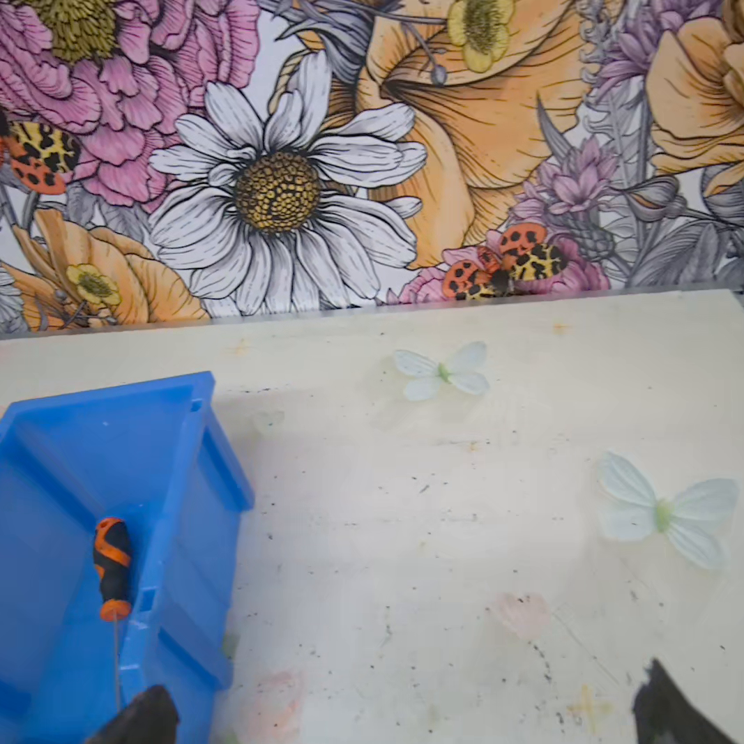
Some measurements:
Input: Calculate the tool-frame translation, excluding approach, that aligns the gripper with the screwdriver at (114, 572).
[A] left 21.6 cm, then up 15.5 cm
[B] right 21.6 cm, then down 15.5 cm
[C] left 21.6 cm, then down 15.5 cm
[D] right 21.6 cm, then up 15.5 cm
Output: C
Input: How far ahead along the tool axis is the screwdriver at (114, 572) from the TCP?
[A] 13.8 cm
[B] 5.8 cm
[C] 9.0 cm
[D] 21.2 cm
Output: D
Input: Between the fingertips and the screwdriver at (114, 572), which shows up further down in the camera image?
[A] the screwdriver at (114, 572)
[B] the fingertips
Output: B
